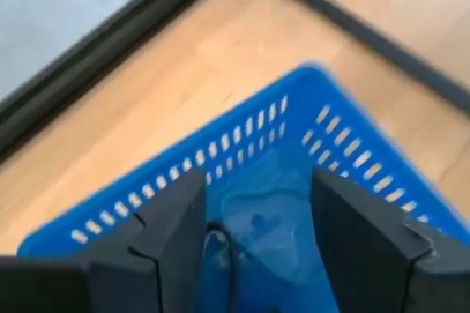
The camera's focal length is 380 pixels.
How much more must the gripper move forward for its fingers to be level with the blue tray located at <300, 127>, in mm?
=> ~93 mm.
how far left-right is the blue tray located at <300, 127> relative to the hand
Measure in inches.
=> Right 1.3 in.
